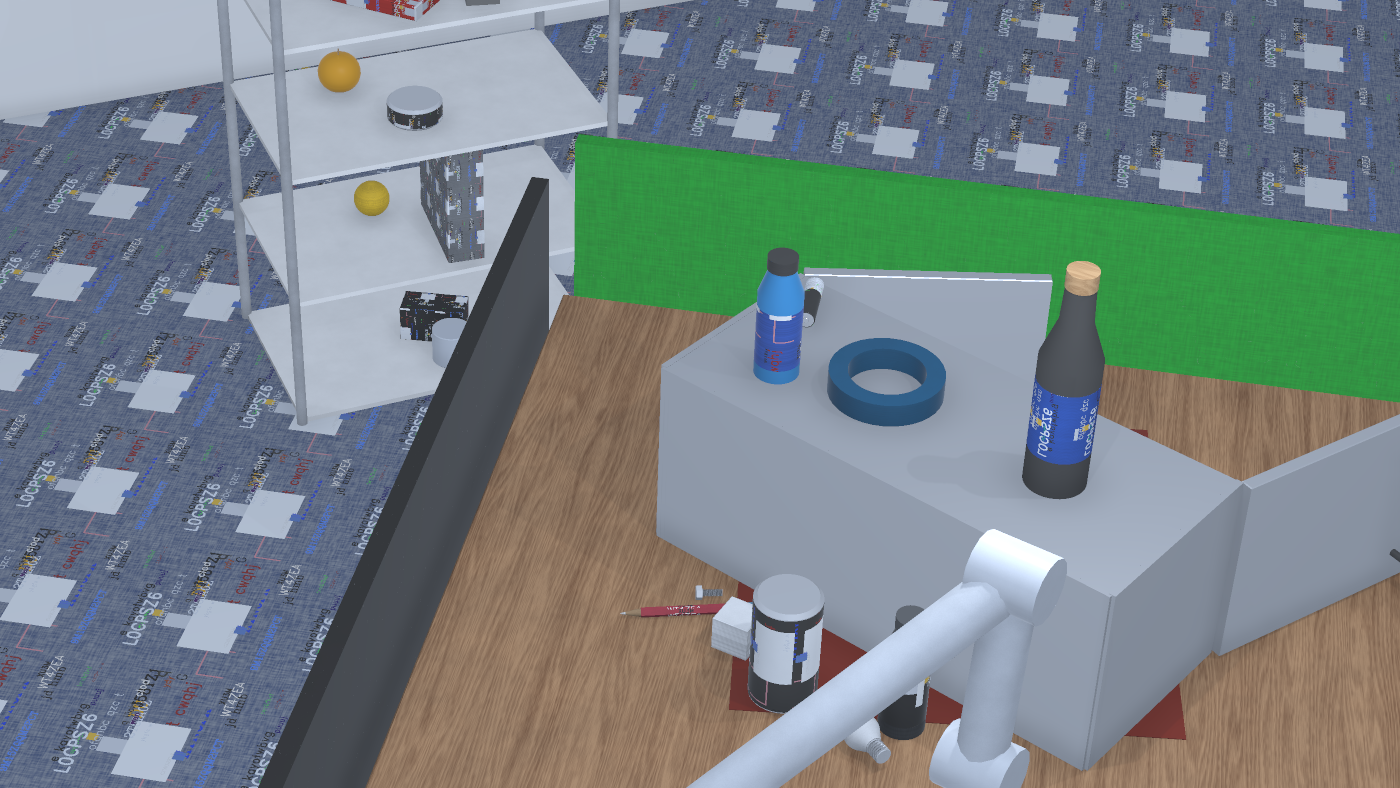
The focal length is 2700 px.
[request] Distance, the bulb @ [869, 741] to the battery @ [812, 300]? No need to be exact.
[reply] 0.5 m
[request] In this picture, how far from the camera is point [733, 483]? No need to be exact.
[reply] 2.6 m
[request] Distance of the bolt @ [707, 592] from the lens? No need to be exact.
[reply] 2.7 m
[request] Check whether the distance from the camera to the battery @ [812, 300] exceeds 6.3 m.
[reply] Nope
[request] Does the gap between the lens and the bulb @ [869, 741] exceed 1 m?
[reply] Yep
